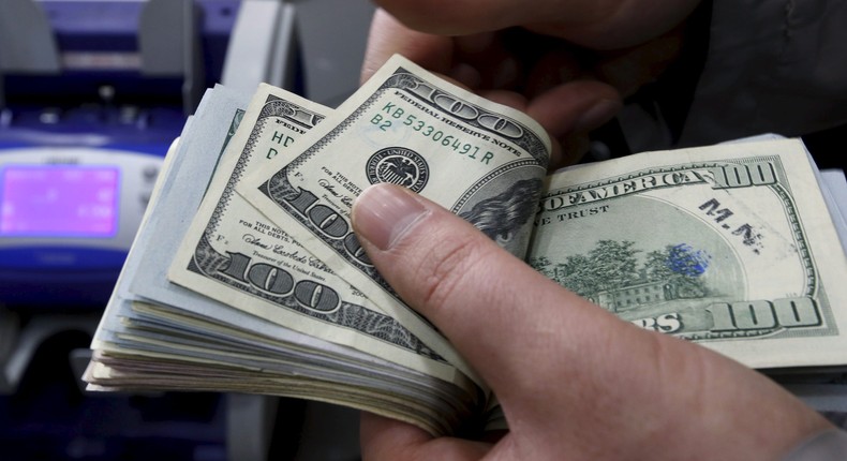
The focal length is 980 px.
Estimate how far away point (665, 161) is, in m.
0.312
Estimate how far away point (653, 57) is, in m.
0.388
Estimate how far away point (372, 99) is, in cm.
30.9
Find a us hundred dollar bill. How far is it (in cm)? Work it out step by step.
Location: (409, 157)
Endpoints: (246, 197), (548, 142)
Apparent size = √((548 - 246)² + (197 - 142)²) = 307 px
Real size ≈ 9.3 cm
Depth = focal length · real size / apparent size = 980 · 9.3 / 307 = 29.7 cm
